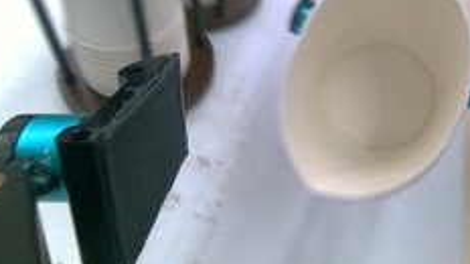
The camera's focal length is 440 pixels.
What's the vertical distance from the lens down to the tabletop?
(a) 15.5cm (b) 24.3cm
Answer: (b)
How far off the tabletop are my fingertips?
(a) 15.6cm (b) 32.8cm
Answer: (a)
